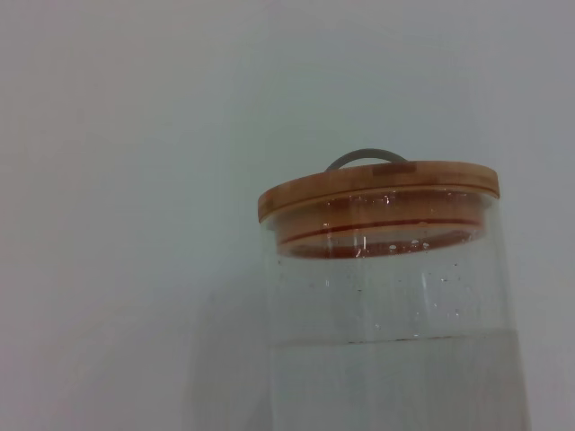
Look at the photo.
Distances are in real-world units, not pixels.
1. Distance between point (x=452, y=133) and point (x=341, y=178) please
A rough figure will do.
0.27 m
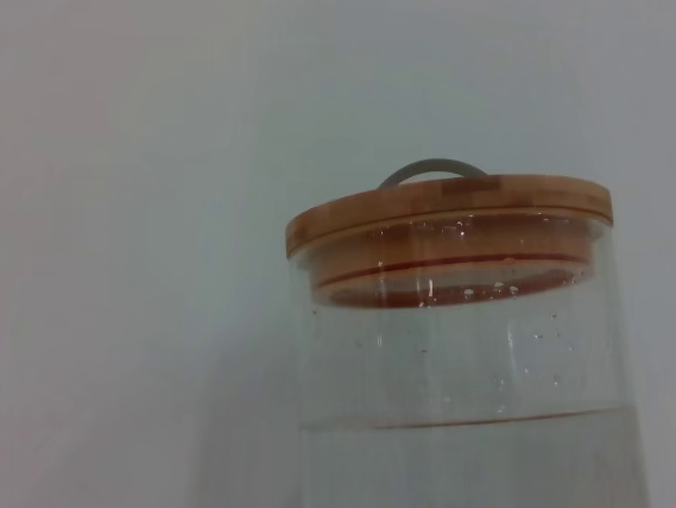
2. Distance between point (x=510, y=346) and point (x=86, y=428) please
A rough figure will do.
0.24 m
